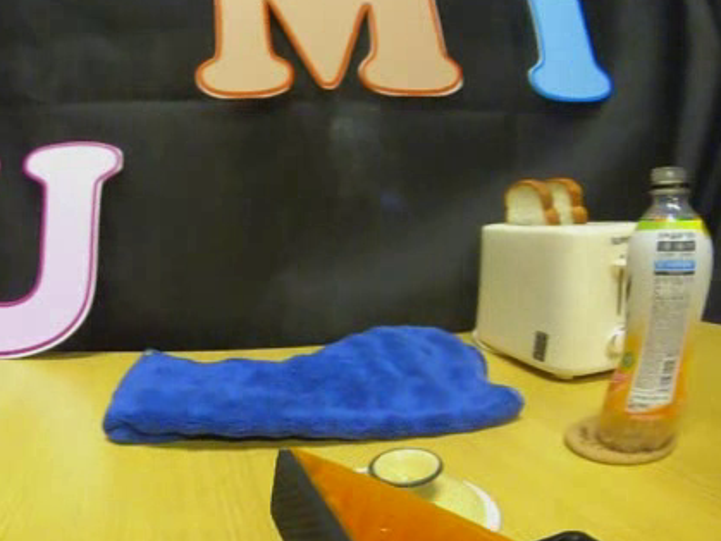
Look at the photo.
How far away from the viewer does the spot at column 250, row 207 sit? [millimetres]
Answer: 710 millimetres.
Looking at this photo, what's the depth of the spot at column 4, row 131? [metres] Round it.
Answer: 0.58 metres.
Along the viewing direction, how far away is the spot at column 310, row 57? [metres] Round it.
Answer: 0.70 metres.
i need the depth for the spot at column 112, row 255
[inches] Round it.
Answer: 26 inches.
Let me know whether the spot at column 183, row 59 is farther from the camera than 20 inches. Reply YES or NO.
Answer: YES.
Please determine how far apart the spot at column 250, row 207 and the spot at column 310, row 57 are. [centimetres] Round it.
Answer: 25 centimetres.
